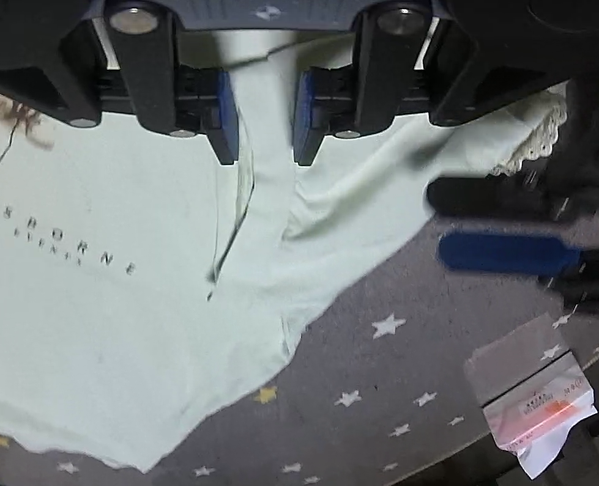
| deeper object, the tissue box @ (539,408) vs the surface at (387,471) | the surface at (387,471) |
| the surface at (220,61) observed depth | 15.6 centimeters |
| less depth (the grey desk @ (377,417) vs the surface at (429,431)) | the grey desk @ (377,417) |
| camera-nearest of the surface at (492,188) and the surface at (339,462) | the surface at (492,188) |
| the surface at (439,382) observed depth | 38.3 centimeters |
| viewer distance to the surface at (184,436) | 33.7 centimeters |
